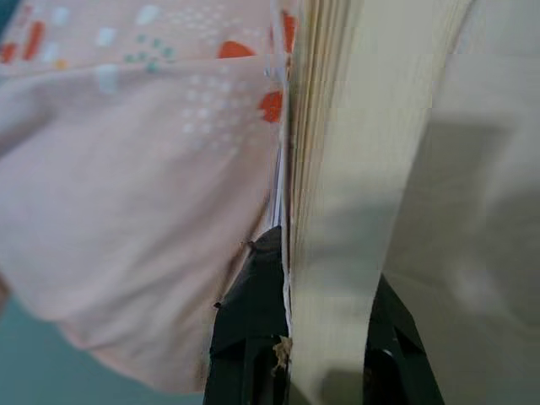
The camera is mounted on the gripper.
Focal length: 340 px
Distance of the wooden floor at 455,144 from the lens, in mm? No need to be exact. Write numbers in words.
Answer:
No wooden floor in this image.
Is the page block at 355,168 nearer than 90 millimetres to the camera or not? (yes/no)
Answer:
Yes.
